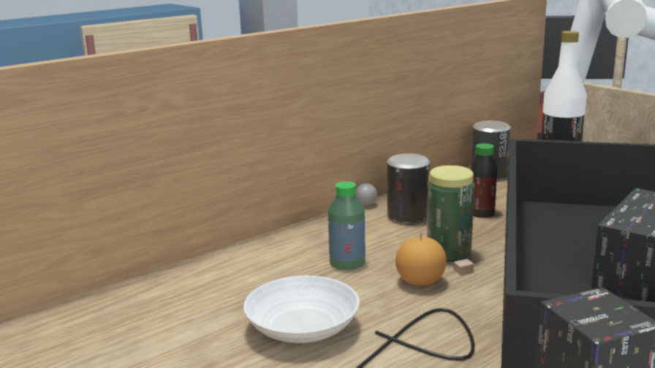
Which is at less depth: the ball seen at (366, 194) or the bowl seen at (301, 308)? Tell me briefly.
Looks like the bowl.
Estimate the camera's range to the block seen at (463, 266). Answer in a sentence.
That's 1.079 m.
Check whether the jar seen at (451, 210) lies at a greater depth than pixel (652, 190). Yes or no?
No
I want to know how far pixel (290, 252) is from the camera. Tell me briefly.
1.176 m from the camera.
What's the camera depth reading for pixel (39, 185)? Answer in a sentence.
Its depth is about 0.985 m.
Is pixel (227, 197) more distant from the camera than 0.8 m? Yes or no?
Yes
